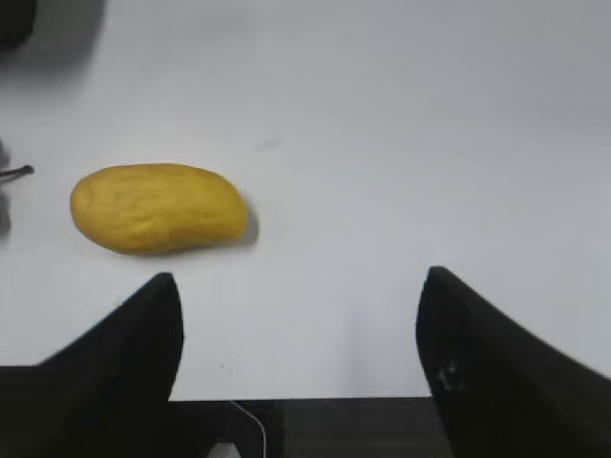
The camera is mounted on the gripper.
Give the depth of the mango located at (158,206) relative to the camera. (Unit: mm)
~320 mm.
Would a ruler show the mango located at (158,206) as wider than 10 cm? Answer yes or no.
No.
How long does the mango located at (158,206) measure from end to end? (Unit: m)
~0.121 m.
